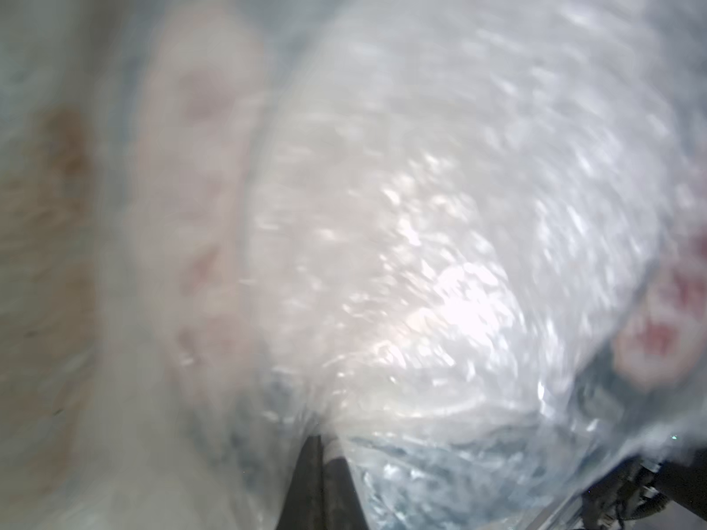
If you stretched a string from the point at <57, 461> straight to the point at <84, 42>, how long would it be?
9.9 cm
For this image, determine the depth of the point at <84, 42>.
5.9 cm
What's the camera's distance to the point at <208, 118>?
7.0 cm
Estimate the distance that separates the point at <63, 456> and the point at <6, 165>.
7.2 cm
Quick check: how far is the point at <45, 350> from the point at <125, 65>?
6.8 cm
